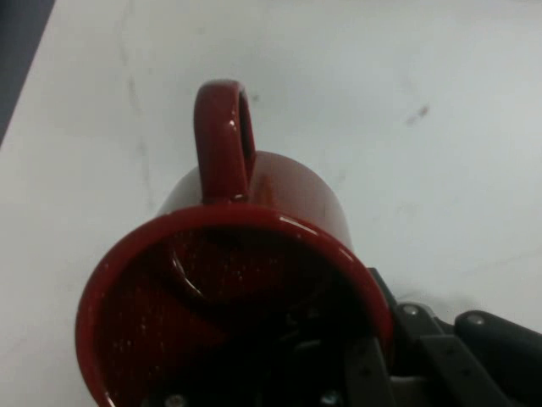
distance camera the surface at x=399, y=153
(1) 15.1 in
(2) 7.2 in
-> 1
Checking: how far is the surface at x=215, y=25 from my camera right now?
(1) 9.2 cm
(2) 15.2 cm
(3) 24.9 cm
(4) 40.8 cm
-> 4
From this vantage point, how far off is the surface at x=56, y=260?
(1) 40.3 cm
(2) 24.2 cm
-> 1
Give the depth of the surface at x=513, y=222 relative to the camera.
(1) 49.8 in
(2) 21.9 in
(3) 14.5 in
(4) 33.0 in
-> 3
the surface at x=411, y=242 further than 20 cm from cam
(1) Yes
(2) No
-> 1
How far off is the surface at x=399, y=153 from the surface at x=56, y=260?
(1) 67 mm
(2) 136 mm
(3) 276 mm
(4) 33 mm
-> 3
